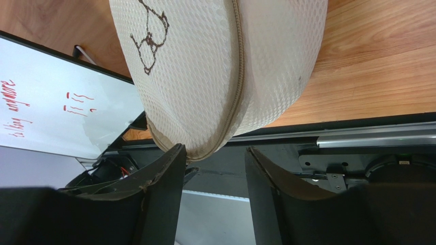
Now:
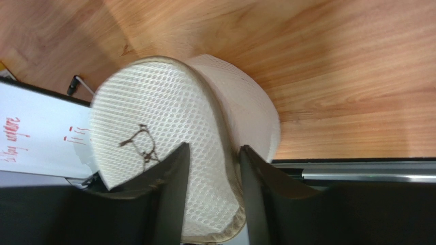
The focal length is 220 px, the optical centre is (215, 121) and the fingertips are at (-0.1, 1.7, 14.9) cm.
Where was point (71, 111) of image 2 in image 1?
[63, 71]
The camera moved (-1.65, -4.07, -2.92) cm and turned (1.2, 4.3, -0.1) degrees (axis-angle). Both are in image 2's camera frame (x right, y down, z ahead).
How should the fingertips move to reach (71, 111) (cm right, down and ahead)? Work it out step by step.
Same point in image 1: (63, 71)
Lens distortion: small
Without the rotation = (63, 71) rotated by (-1.2, -4.3, 0.1) degrees = (38, 73)
Parallax in y = 73 - 111 = -38 px
Pixels from centre = 73 - 121 = -48 px
Depth = (focal length × move down - pixels from centre × move ahead) / parallax = (220 × (-4.07) - (-48) × (-2.92)) / (-38) = (-895.4 - 140.16) / (-38) = -1035.56 / (-38) = 27.3 cm
Right of the camera ≈ -18.0 cm
Down from the camera ≈ -1.3 cm
Offset = (right, down, depth) - fingertips = (-18.0, -1.3, 27.3) - (-0.1, 1.7, 14.9) = (-17.9, -3.0, 12.4) cm
Would closing now pinch that exact spot? no
